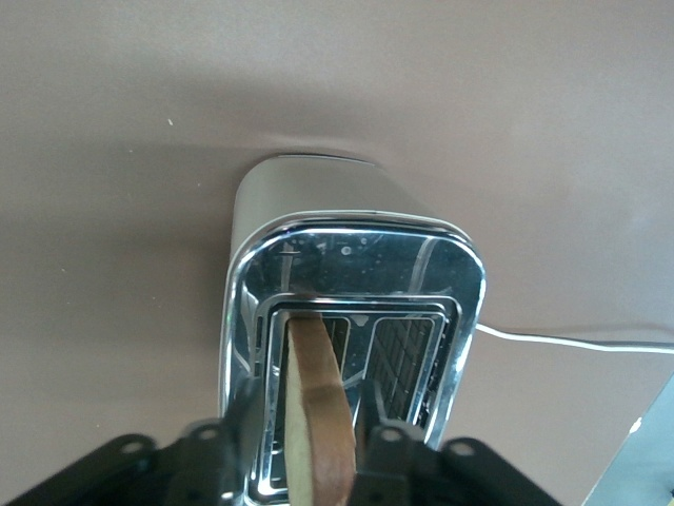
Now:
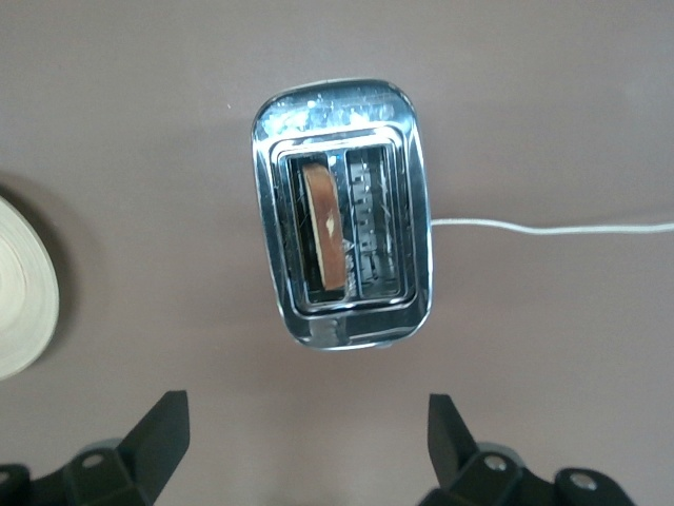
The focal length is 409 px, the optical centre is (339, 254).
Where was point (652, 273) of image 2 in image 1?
[592, 383]
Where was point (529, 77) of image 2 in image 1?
[557, 178]
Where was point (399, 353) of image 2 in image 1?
hidden
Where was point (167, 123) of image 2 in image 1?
[63, 126]
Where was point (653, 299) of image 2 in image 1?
[584, 404]
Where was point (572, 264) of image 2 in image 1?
[530, 369]
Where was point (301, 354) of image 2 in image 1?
hidden
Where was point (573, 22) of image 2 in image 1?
[619, 129]
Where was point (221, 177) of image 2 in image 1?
[144, 220]
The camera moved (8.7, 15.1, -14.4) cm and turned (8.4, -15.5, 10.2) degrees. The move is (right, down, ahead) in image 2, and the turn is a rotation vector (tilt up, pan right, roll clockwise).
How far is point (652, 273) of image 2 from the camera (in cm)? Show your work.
Same point in image 1: (592, 383)
Lens distortion: small
Without the rotation = (592, 383) rotated by (-8.4, 15.5, -10.2) degrees = (841, 423)
Parallax in x = 841 - 652 = 189 px
Pixels from centre = 841 - 339 = 502 px
Depth = (focal length * move right - pixels from centre * move ahead) / parallax = (409 * 8.7 - 502 * (-14.4)) / 189 = (3558.3 - (-7228.8)) / 189 = 10787.1 / 189 = 57.1 cm
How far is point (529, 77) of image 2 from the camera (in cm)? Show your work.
Same point in image 1: (557, 178)
Lens distortion: small
Without the rotation = (557, 178) rotated by (-8.4, 15.5, -10.2) degrees = (702, 175)
Parallax in x = 702 - 529 = 173 px
Pixels from centre = 702 - 339 = 363 px
Depth = (focal length * move right - pixels from centre * move ahead) / parallax = (409 * 8.7 - 363 * (-14.4)) / 173 = (3558.3 - (-5227.2)) / 173 = 8785.5 / 173 = 50.8 cm
